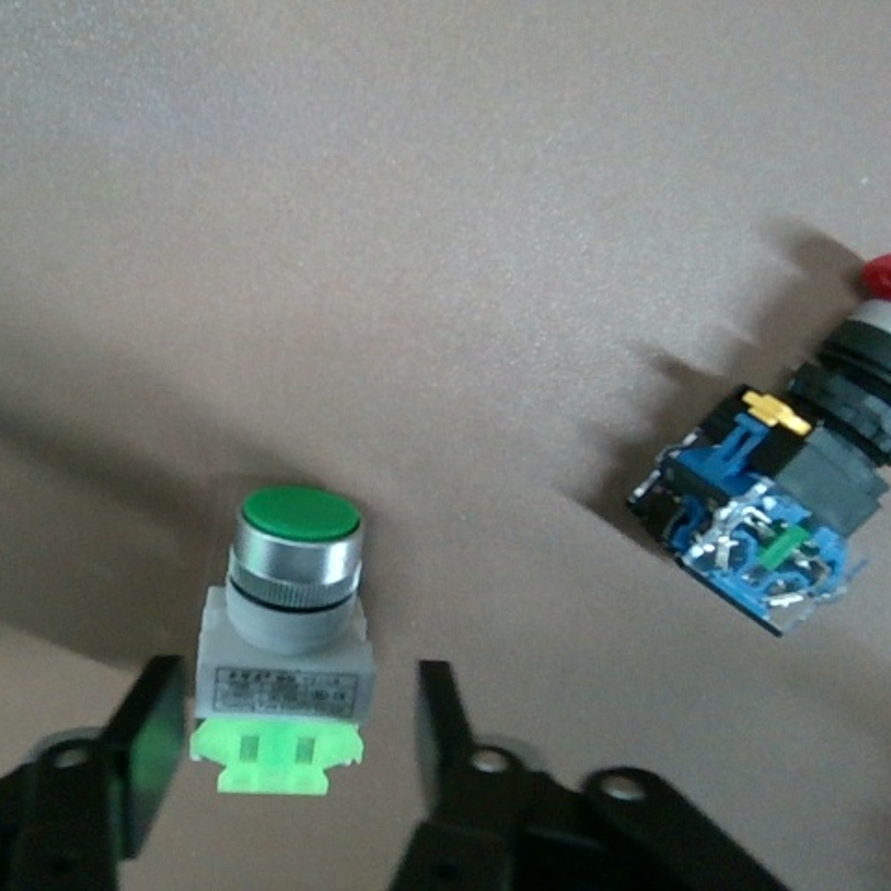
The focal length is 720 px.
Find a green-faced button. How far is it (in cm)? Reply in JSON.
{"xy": [288, 511], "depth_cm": 14.7}
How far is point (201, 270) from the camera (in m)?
0.142
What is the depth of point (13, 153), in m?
0.132
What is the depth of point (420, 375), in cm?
15.4
